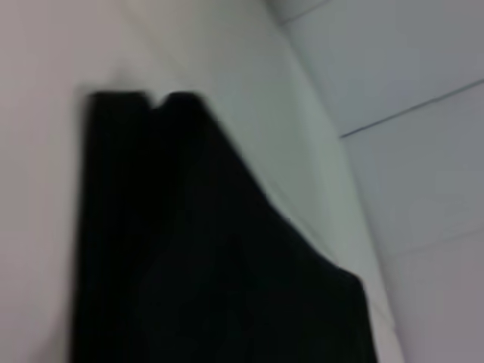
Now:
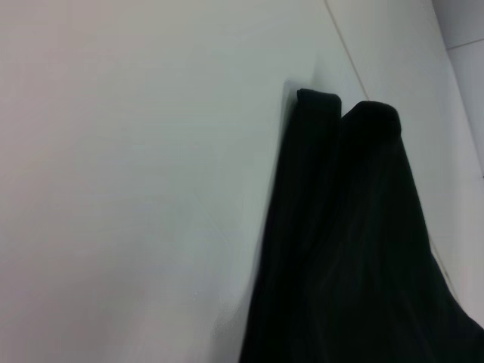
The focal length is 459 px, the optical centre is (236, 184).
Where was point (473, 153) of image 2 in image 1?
[326, 117]
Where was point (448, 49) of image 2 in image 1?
[283, 23]
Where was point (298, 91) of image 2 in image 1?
[94, 95]
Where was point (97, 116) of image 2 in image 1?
out of view
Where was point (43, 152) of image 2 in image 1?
out of view
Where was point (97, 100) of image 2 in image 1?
out of view
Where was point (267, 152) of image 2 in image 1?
[62, 165]
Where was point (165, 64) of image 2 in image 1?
out of view
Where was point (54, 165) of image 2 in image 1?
out of view
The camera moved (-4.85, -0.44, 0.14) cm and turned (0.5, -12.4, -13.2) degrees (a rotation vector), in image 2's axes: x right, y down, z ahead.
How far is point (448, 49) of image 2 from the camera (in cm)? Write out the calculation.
In image 1: (283, 23)
Lens distortion: small
With the camera's turn undone = (283, 23) rotated by (-0.5, 12.4, 13.2) degrees = (424, 46)
Shift in x = 424 − 448 = -24 px
Pixels from centre = 424 − 236 = 188 px
Depth = (focal length × move right − pixels from centre × move ahead) ÷ shift = (459 × (-4.85) − 188 × 0.14) ÷ (-24) = (-2226.15 − 26.32) ÷ (-24) = -2252.47 ÷ (-24) = 93.9 cm
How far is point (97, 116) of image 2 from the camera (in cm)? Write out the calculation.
In image 1: out of view, so can't triangulate
Estimated depth ≈ 15.8 cm
